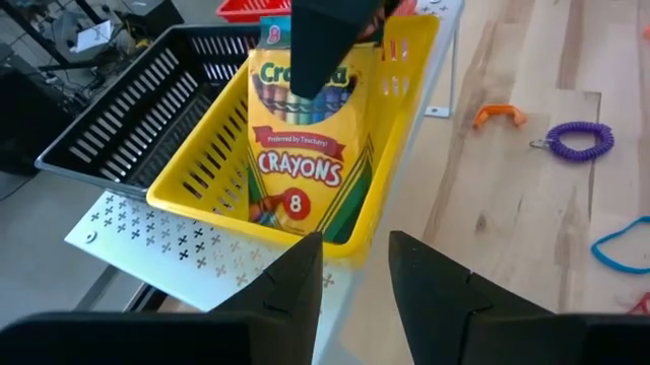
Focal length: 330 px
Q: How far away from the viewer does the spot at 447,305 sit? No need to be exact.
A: ~7 centimetres.
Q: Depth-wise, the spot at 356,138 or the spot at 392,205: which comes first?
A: The spot at 356,138.
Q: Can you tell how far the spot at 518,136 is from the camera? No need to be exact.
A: ~35 centimetres.
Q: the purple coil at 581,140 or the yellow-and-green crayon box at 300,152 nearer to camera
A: The yellow-and-green crayon box.
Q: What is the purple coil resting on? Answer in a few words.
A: The light wooden surface
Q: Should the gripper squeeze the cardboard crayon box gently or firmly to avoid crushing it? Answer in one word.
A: Gently
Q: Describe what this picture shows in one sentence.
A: A gripper is held over a wooden surface and a white perforated stand with plastic baskets, one of which holds a box of crayons, while a purple coil and a few other small colourful items lie on the wood.
